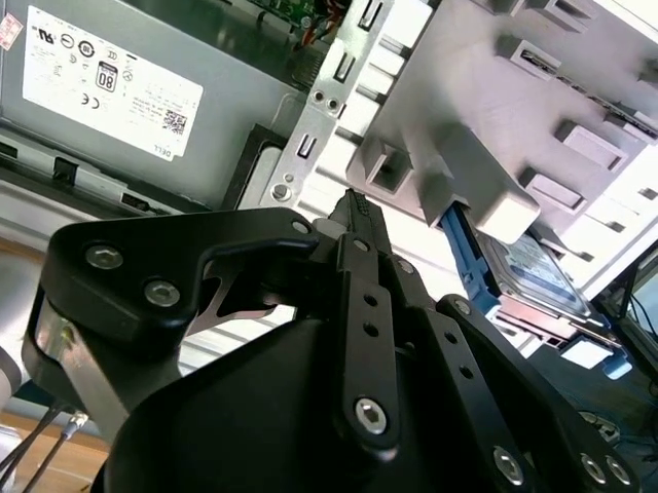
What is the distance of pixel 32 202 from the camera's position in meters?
0.205

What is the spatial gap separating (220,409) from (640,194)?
44.2 centimetres

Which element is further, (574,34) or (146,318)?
(574,34)

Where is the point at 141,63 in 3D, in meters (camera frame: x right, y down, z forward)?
(-0.084, -0.081, 0.181)

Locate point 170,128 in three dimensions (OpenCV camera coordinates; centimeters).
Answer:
(-7.6, -5.6, 19.7)

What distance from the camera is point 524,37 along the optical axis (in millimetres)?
301

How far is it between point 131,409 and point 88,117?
0.176 meters

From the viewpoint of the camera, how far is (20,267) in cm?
41.9

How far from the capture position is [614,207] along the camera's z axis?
1.255 feet

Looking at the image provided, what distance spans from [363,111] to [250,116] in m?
0.173

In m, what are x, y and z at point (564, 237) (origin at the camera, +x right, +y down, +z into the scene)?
(0.235, -0.005, 0.400)

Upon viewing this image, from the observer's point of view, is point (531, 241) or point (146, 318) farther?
point (531, 241)

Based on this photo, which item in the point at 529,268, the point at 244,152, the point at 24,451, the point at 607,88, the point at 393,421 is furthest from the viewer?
the point at 24,451

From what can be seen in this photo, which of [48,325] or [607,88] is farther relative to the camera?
[607,88]

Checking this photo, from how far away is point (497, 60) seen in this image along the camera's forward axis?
0.312m

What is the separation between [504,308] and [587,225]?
0.209m

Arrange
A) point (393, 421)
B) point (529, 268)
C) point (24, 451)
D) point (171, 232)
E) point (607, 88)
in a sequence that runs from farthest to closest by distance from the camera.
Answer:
point (24, 451), point (607, 88), point (529, 268), point (171, 232), point (393, 421)

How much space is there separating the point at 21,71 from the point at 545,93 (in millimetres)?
346

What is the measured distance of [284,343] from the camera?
0.083m

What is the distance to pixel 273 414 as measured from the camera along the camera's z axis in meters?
0.067

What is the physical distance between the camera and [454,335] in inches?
3.89

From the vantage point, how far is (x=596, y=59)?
1.007 ft

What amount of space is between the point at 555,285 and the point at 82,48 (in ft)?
1.043
